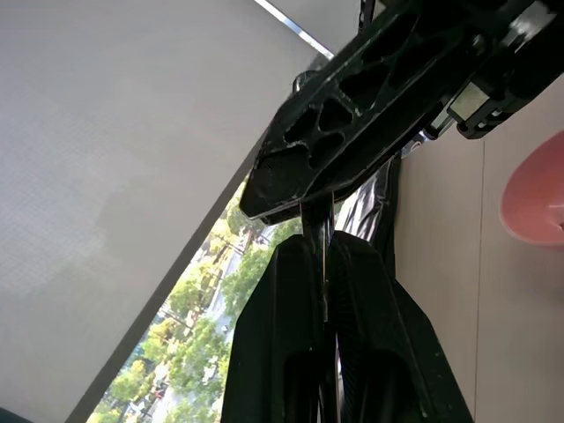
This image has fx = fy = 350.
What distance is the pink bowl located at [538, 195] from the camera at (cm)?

30.3 centimeters.

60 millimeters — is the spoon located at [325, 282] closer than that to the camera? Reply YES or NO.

NO.

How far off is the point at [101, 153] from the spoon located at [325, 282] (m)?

0.719 meters.

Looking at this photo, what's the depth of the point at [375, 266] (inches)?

2.9 inches.

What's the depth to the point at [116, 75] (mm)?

735 millimeters.

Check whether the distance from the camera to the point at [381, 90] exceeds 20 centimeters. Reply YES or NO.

NO.

